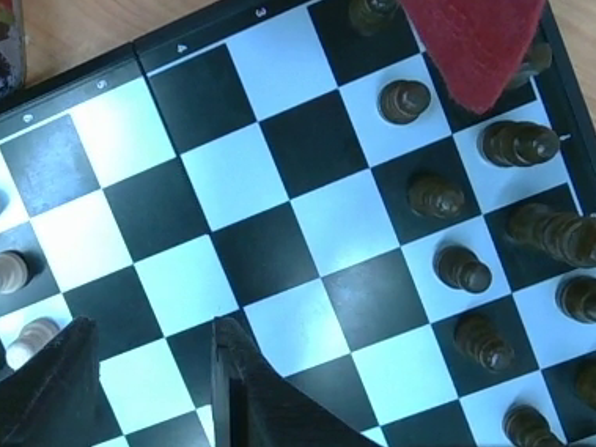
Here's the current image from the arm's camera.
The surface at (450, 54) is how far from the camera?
14.2cm
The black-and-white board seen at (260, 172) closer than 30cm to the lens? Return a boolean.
True
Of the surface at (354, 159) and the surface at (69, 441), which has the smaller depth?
The surface at (69, 441)
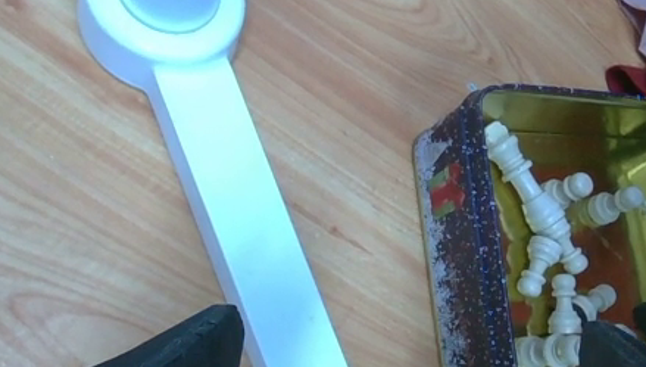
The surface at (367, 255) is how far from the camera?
27.3cm
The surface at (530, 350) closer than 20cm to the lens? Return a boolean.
False
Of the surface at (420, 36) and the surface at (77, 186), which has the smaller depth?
The surface at (77, 186)
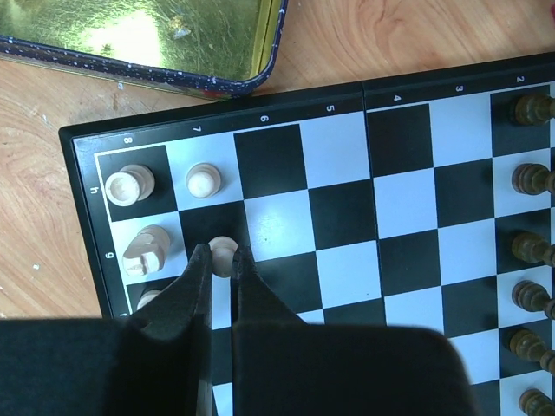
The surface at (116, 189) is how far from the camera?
13.9cm
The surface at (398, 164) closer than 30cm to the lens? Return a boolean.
True
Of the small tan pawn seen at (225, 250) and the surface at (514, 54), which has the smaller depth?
The small tan pawn seen at (225, 250)
